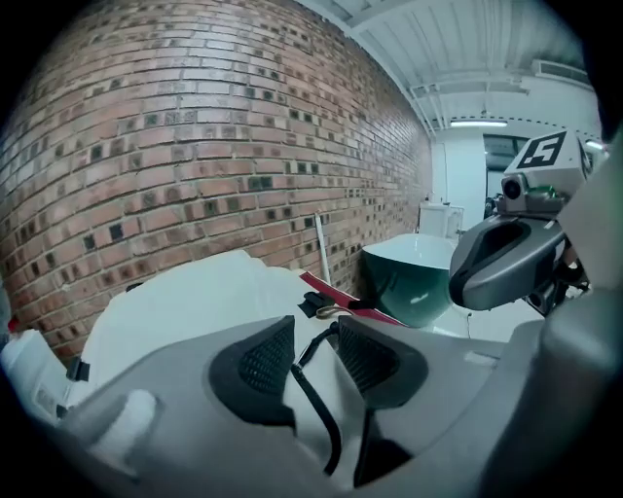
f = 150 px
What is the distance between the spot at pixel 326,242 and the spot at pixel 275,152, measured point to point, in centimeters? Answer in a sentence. The distance separating the spot at pixel 326,242 and the spot at pixel 275,152 is roughly 48.5 centimeters.
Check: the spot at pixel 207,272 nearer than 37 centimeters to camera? yes
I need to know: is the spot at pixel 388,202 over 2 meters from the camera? no
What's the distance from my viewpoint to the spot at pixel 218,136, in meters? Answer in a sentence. The spot at pixel 218,136 is at a depth of 0.351 meters.
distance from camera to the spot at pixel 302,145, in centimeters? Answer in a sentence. In camera coordinates, the spot at pixel 302,145 has a depth of 55.5 centimeters.
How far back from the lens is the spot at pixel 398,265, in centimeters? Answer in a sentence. Relative to the camera, the spot at pixel 398,265 sits at a depth of 72.9 centimeters.
